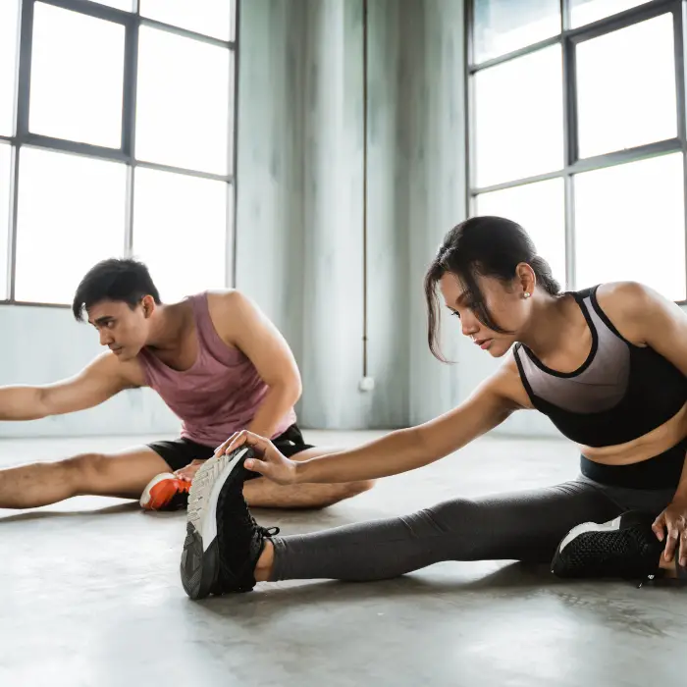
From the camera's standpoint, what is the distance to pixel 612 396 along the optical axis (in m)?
1.35

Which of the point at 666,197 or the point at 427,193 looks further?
the point at 427,193

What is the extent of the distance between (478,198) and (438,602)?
5.06 m

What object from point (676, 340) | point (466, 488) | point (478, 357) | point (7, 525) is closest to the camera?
point (676, 340)

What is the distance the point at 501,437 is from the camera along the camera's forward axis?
5305 mm

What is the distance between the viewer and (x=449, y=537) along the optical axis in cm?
136

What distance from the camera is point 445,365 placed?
592 cm

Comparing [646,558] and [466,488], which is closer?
[646,558]

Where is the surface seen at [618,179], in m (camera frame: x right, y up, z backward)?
(1.85, 1.10, -5.04)

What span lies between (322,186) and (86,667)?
18.0 ft

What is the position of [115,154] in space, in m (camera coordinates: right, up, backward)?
(-1.65, 1.37, -5.43)

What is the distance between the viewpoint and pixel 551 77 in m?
5.48

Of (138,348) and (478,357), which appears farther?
(478,357)

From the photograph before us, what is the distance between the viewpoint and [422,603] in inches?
49.2

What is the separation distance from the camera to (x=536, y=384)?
141 centimetres

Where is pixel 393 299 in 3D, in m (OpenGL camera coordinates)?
(0.42, 0.37, -6.32)

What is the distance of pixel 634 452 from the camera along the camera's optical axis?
1.40 meters

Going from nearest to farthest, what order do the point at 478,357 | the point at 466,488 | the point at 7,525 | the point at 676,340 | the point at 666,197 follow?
1. the point at 676,340
2. the point at 7,525
3. the point at 466,488
4. the point at 666,197
5. the point at 478,357

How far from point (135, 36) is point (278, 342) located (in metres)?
4.28

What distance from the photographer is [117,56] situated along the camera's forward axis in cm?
555

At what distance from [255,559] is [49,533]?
0.82 meters

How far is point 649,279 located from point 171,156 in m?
3.56

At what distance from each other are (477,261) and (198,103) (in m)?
5.13
